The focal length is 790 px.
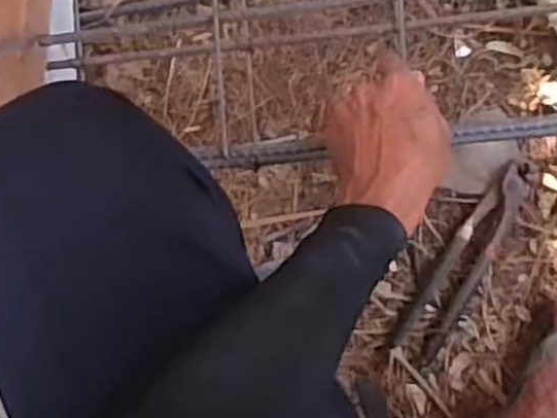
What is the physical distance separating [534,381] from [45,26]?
1.718ft

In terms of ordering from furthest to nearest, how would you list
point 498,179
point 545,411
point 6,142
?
point 498,179 → point 545,411 → point 6,142

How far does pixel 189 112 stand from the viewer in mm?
796

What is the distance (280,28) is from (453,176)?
226mm

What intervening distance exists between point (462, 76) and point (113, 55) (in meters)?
0.356

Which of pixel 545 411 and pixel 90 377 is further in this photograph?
pixel 545 411

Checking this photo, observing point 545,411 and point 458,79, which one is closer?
point 545,411

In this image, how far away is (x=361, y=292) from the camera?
19.31 inches

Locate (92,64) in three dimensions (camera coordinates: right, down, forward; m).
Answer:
(-0.193, -0.150, 0.812)

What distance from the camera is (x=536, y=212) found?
29.29 inches

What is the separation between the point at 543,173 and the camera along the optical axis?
0.751 meters

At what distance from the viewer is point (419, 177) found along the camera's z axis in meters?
0.534

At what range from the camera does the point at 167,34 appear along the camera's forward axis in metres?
0.807

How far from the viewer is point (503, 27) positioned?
2.528 feet

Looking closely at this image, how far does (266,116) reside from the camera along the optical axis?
0.785 metres

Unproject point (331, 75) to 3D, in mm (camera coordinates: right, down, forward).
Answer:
(52, -132, 776)

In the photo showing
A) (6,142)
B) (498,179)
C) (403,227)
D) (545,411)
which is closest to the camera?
(6,142)

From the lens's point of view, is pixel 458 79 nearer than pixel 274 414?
No

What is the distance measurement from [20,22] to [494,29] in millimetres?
447

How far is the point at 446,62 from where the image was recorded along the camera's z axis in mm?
772

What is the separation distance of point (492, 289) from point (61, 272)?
1.414 feet

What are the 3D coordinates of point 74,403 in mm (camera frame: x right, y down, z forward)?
(-121, 115, 476)

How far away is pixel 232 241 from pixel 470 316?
331 millimetres
